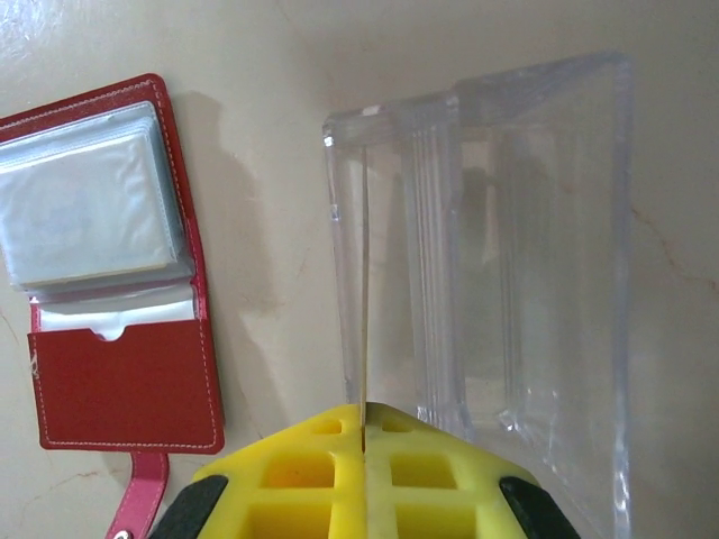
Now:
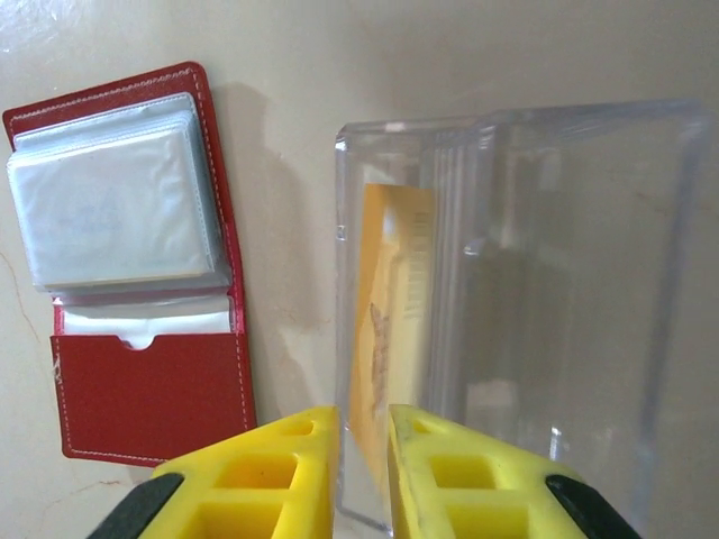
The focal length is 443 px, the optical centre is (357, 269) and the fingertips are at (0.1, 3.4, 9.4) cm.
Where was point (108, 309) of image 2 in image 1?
[81, 305]
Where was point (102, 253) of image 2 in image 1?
[74, 250]
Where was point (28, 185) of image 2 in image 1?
[4, 191]
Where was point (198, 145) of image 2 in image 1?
[159, 148]
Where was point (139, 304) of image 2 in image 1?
[110, 298]
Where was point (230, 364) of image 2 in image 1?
[195, 348]
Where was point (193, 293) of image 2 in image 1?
[159, 284]
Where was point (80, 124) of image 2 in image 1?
[52, 133]
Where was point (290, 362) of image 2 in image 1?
[251, 344]
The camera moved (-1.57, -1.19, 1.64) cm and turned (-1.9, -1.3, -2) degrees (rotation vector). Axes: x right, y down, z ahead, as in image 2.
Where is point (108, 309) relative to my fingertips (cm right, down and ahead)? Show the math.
Match in image 1: (81, 305)
Lens distortion: small
Without the rotation = (81, 305) rotated by (1.9, 1.3, 2) degrees = (94, 281)
Shift in y = 281 − 309 = -28 px
Pixels from centre = 281 − 269 = 12 px
Depth = (focal length × move down − pixels from centre × move ahead) / shift = (443 × (-1.19) − 12 × 1.64) / (-28) = (-527.17 − 19.68) / (-28) = -546.85 / (-28) = 19.5 cm
Right of the camera = (x − centre x) × depth / focal length = (108 − 357) × 19.5 / 443 = -11.0 cm
Down from the camera = (y − centre y) × depth / focal length = (309 − 269) × 19.5 / 443 = 1.8 cm
From the fingertips = (right, down, depth) − fingertips = (-11.0, 1.8, 19.5) − (0.1, 3.4, 9.4) = (-11.1, -1.6, 10.1) cm
Is that point where the fingertips would close? no
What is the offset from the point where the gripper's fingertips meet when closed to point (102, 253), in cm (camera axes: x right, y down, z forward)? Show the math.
Match in image 1: (74, 250)
Lens distortion: small
Without the rotation = (74, 250) rotated by (1.9, 1.3, 2) degrees = (88, 226)
Shift in y = 226 − 253 = -27 px
Pixels from centre = 226 − 269 = -43 px
Depth = (focal length × move down − pixels from centre × move ahead) / shift = (443 × (-1.19) − (-43) × 1.64) / (-27) = (-527.17 − (-70.52)) / (-27) = -456.65 / (-27) = 16.9 cm
Right of the camera = (x − centre x) × depth / focal length = (102 − 357) × 16.9 / 443 = -9.7 cm
Down from the camera = (y − centre y) × depth / focal length = (253 − 269) × 16.9 / 443 = -0.6 cm
From the fingertips = (right, down, depth) − fingertips = (-9.7, -0.6, 16.9) − (0.1, 3.4, 9.4) = (-9.8, -4.0, 7.5) cm
Is that point where the fingertips would close? no
